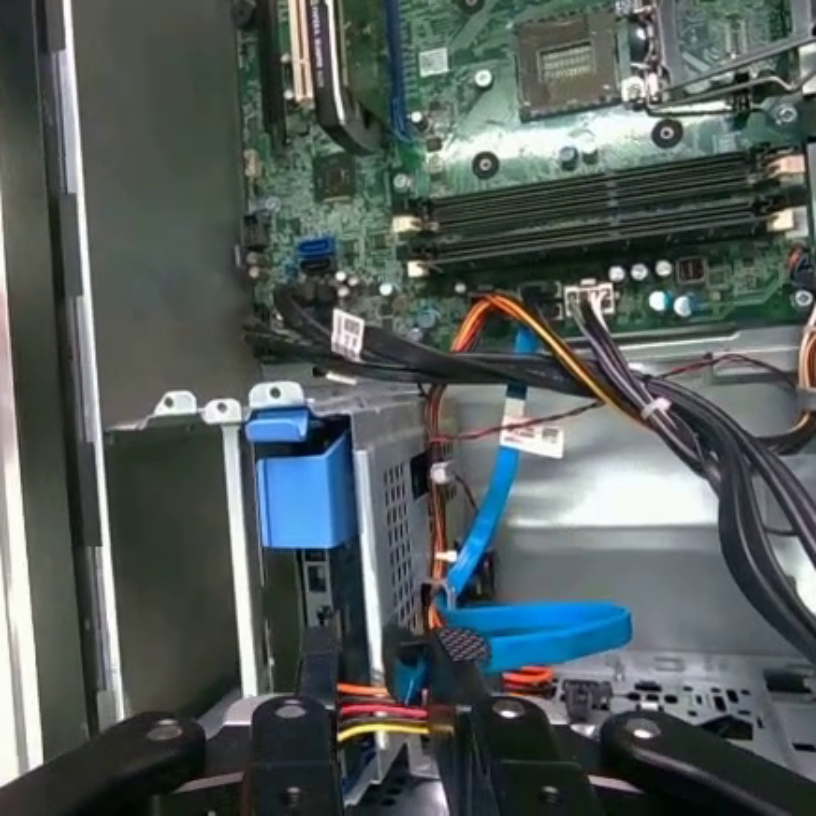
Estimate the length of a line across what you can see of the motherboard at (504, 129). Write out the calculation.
True span ≈ 25.0 cm
Opposite edges: (244, 133), (813, 126)
Apparent span = √((813 − 244)² + (133 − 126)²) = 569 px
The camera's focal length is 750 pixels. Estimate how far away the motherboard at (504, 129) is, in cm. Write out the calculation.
Distance = focal length × true span / apparent span = 750 × 25.0 / 569 = 33.0 cm
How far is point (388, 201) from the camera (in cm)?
34.7
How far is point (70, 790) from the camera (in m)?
0.09
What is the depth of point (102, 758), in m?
0.10
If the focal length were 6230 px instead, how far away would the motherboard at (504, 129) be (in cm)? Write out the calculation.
Distance = focal length × true span / apparent span = 6230 × 25.0 / 569 = 273.7 cm
